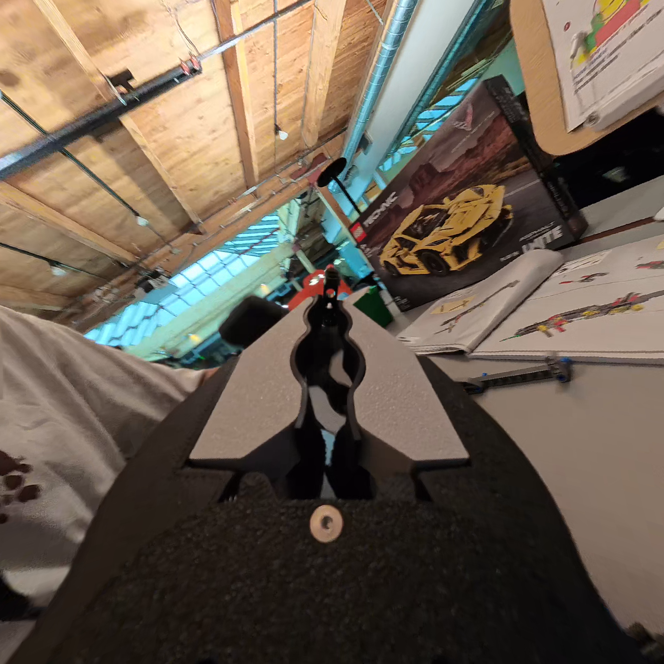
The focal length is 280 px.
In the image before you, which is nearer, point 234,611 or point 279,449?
point 234,611

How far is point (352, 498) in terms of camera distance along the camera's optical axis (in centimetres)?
23.0

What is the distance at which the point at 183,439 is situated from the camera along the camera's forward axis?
0.069 meters

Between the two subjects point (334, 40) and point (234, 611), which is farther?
point (334, 40)

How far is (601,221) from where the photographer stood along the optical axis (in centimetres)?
41.3

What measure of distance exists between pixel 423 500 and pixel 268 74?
4673mm

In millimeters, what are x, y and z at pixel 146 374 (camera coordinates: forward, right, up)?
(402, -269, -61)

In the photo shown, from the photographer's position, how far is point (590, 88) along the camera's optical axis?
29.1 cm

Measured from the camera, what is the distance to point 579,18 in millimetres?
288

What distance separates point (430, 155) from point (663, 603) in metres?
0.555

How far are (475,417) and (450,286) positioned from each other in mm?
573

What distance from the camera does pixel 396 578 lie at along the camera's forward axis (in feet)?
0.142

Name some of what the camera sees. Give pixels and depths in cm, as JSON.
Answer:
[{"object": "white-clothed person", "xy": [72, 413], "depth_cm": 30.9}, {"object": "open instruction booklet", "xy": [539, 305], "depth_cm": 31.3}]

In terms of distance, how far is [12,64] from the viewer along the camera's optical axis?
76.74 inches

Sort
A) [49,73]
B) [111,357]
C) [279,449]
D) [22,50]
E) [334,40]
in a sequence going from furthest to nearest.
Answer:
[334,40]
[49,73]
[22,50]
[111,357]
[279,449]

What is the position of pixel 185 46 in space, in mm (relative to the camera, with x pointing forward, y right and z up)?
(2536, -1336, 2595)

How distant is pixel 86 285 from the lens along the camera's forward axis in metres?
4.580

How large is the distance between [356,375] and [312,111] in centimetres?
540.5
